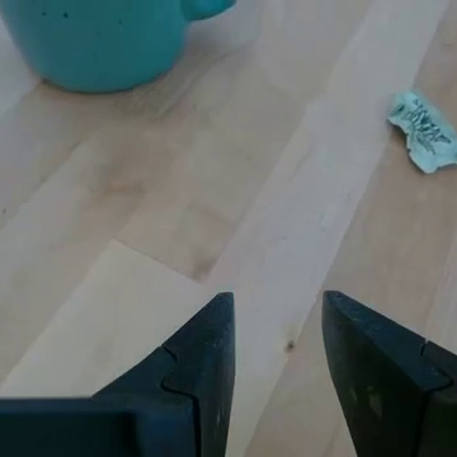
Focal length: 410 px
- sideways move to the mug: left by 0.077m
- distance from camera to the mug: 0.198m
